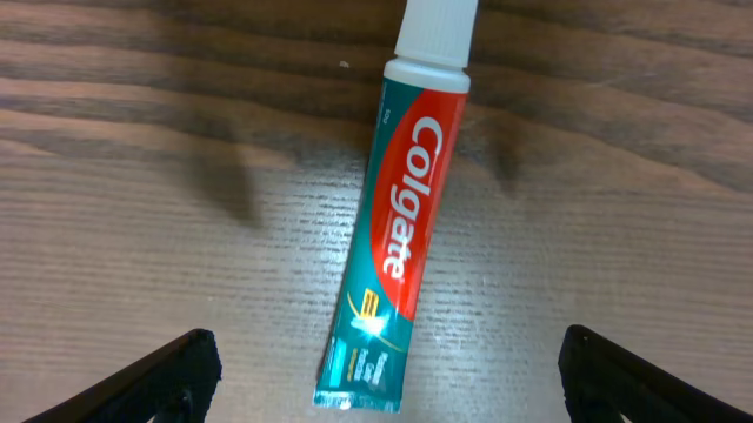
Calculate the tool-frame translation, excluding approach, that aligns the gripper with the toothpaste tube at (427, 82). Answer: right: 1.2 cm, up: 6.0 cm
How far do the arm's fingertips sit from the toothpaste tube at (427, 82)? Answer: 6.5 cm
